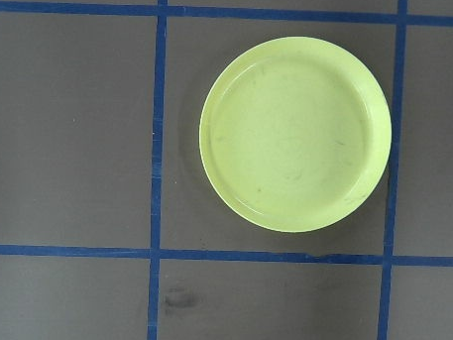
Relative to the camera, the round bright yellow plastic plate sits at a depth of 0.450 meters.
The estimated width of the round bright yellow plastic plate is 0.182 meters.
